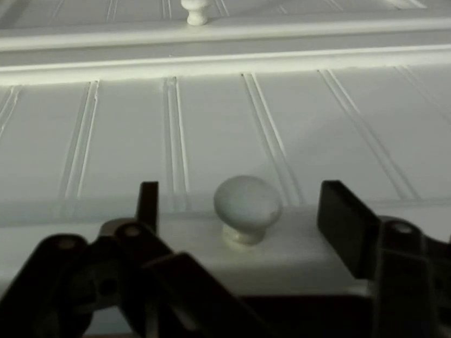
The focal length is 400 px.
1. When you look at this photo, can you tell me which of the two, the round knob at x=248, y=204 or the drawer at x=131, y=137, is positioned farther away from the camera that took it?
drawer
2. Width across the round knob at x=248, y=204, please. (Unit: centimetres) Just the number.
2.6
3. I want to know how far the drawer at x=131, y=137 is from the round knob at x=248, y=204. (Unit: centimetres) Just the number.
10.4
